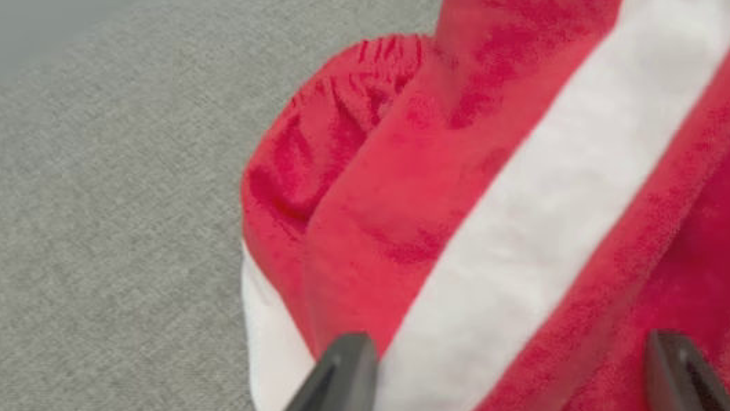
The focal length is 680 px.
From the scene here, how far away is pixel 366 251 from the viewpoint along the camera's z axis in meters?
0.136

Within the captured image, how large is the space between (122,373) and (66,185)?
0.077 meters

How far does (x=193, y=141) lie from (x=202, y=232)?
39mm

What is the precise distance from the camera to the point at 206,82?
251 mm

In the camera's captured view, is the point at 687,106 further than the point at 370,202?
No

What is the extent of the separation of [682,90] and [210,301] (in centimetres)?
13.0

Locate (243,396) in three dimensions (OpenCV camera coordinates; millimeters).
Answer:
(-28, 45, 163)

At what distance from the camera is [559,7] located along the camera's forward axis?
119mm

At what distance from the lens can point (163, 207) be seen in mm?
212

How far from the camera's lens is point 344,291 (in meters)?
0.133

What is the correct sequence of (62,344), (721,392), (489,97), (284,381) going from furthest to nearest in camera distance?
(62,344), (284,381), (489,97), (721,392)

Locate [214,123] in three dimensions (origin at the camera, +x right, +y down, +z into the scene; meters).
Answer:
(-0.045, -0.025, 0.234)

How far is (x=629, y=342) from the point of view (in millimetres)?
103

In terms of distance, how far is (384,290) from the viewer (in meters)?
0.128

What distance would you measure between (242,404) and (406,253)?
0.200 ft

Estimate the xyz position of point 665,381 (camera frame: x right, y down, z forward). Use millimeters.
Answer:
(40, 23, 83)

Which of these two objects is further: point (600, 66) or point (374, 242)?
point (374, 242)

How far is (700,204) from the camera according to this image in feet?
0.321

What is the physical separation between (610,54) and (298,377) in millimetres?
96

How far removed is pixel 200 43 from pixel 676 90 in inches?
8.23

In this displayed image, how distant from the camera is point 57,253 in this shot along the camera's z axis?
20.9 centimetres

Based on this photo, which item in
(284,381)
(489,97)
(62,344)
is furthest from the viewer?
(62,344)

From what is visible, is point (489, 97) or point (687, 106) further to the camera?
point (489, 97)
